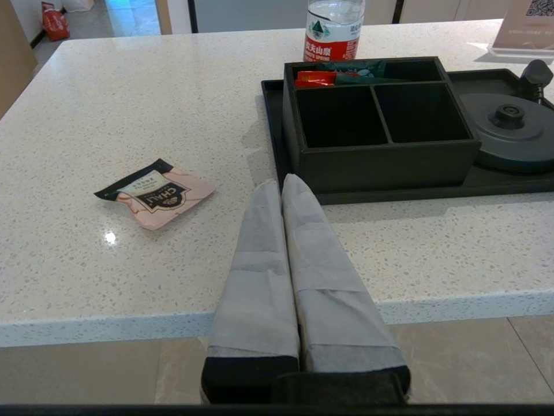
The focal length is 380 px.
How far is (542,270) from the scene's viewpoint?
33.2cm

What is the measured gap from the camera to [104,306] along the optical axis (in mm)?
288

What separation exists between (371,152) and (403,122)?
0.088m

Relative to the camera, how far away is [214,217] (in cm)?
36.0

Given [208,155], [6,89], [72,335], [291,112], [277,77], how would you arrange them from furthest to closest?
[6,89] > [277,77] > [208,155] > [291,112] > [72,335]

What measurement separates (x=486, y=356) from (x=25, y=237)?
126.7 cm

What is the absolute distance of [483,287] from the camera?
0.317 meters

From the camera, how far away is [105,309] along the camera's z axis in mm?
286

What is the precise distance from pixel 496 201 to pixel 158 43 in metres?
0.577

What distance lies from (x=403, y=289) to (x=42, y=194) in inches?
14.26

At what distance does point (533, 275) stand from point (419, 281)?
96 mm

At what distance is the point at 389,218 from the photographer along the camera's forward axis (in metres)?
0.366

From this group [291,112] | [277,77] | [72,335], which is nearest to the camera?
[72,335]

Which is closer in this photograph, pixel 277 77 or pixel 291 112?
pixel 291 112

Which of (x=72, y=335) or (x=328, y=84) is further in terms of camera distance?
(x=328, y=84)

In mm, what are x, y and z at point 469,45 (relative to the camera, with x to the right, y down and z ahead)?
(326, -278, 671)

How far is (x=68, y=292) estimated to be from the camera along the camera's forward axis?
0.968 ft

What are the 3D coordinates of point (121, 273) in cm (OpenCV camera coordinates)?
(-13.4, 5.5, 31.0)

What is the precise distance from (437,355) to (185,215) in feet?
3.528

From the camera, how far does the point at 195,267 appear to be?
1.042ft

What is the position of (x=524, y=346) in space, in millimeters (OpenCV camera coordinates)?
(748, 421, 1195)

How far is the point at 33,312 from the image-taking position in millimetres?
281
